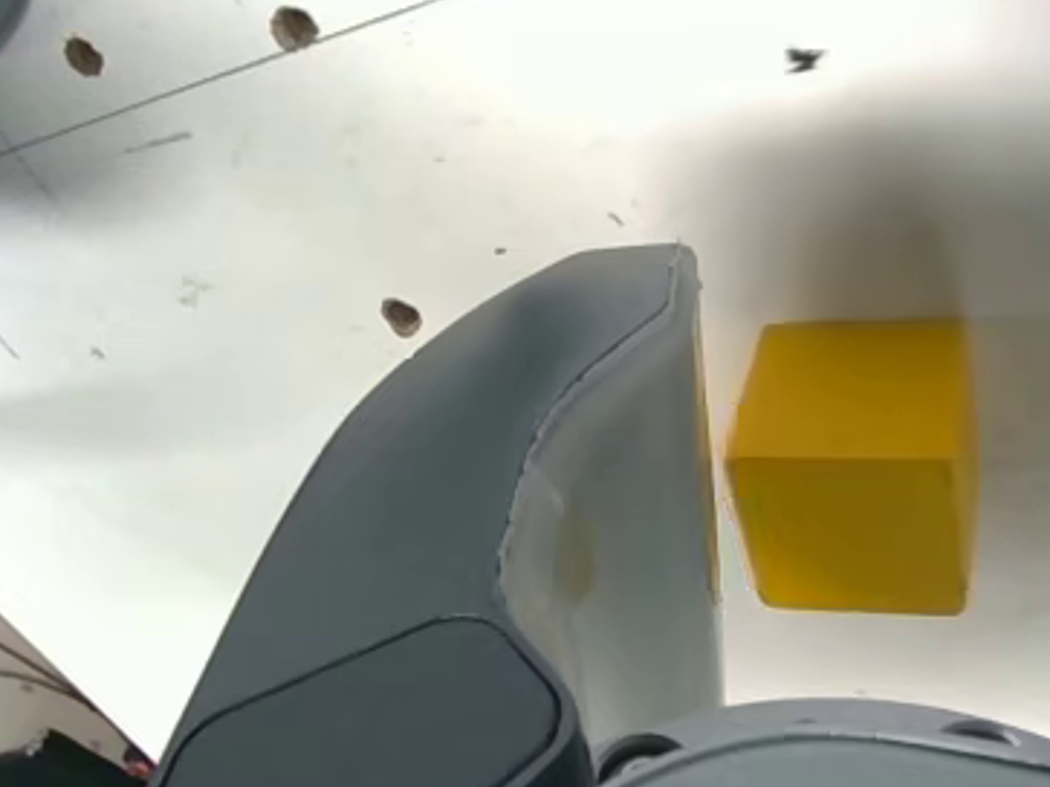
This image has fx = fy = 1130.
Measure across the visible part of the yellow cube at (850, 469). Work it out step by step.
Actual size ≈ 5.5 cm
Edge pixels: (850, 322), (850, 611)
Size in pixels = 611 − 322 = 289 px
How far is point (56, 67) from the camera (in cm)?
23.1
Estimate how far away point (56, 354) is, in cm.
29.0
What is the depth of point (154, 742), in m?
0.42
